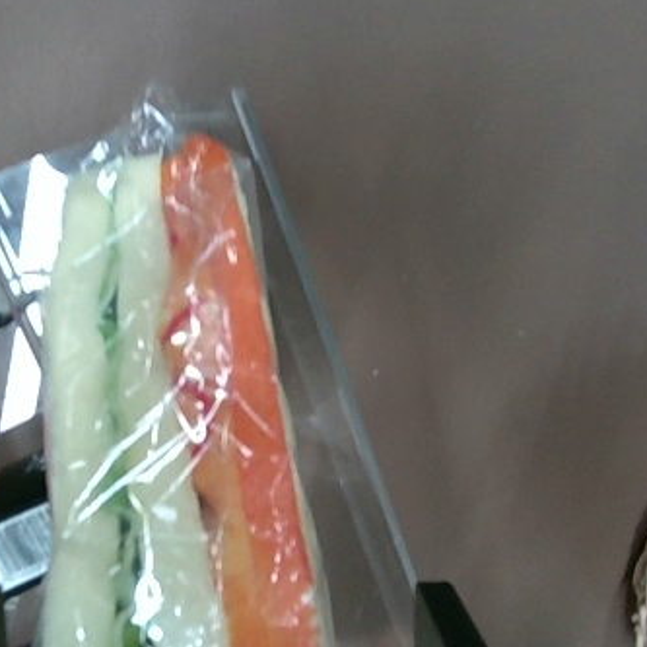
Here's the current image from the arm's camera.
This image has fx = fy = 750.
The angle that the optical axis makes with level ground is 74°.
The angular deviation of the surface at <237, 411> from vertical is 48°.
